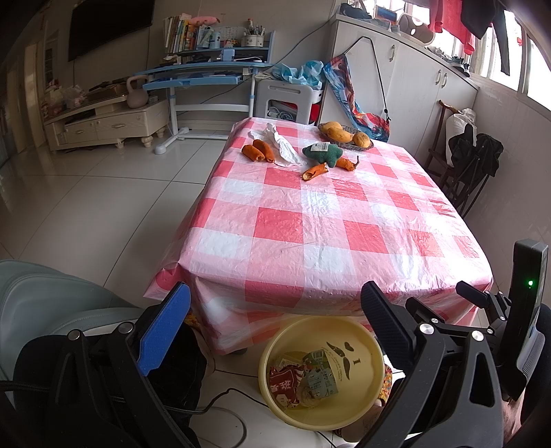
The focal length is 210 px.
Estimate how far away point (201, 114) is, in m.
1.444
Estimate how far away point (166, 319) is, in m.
0.081
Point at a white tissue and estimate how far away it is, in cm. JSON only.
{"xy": [286, 156], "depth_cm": 36.7}
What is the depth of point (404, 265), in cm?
22.4
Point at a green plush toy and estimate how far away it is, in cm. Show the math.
Position in the image: (330, 153)
Opposite edges: (306, 147), (339, 158)
Apparent size = sqrt((339 - 306)^2 + (158 - 147)^2) = 35 px
True size ≈ 6.1 cm
Depth = focal length * true size / apparent size = 210 * 6.1 / 35 = 36.6 cm
